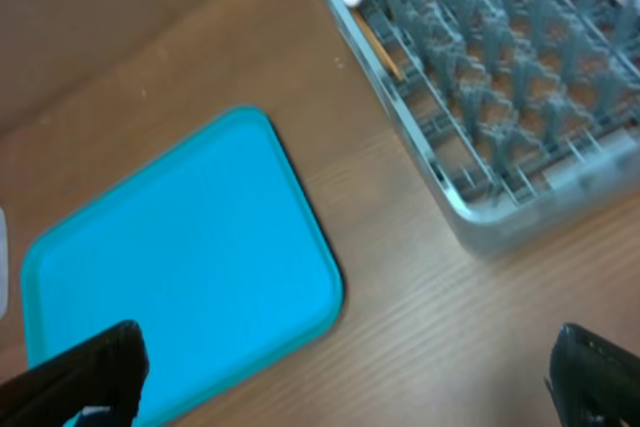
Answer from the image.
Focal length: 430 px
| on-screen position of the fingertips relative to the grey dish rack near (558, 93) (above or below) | Below |
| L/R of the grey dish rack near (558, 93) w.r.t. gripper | Right |
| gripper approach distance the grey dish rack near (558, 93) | 35.4cm |
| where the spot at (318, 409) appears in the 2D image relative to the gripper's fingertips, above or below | Below |
